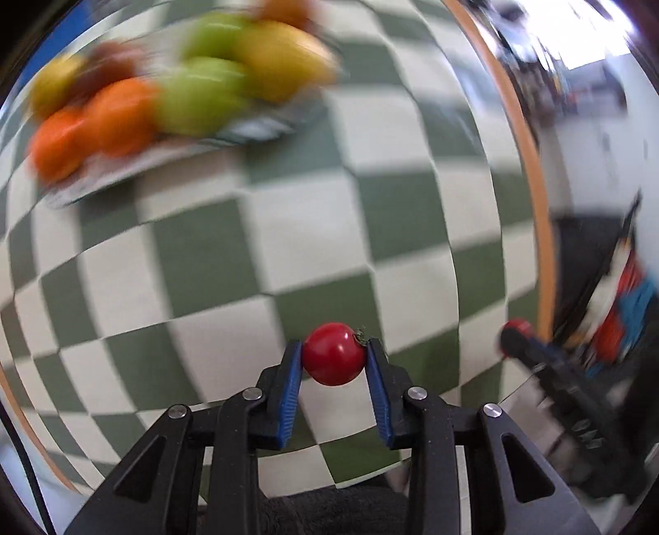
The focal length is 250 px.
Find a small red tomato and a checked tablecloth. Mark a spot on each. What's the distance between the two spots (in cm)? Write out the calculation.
Small red tomato: pixel (335, 359), depth ~ 11.1 cm
Checked tablecloth: pixel (288, 231), depth ~ 17.5 cm
Difference in the image plane ~ 7.8 cm
Depth difference = 17.5 - 11.1 = 6.4 cm
Distance = sqrt(difference in the image plane**2 + depth difference**2) = sqrt(7.8**2 + 6.4**2) = 10.1 cm
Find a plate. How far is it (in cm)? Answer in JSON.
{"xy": [255, 130], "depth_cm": 13.7}
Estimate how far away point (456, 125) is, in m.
0.198
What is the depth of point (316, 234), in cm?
18.0
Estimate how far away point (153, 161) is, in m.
0.127
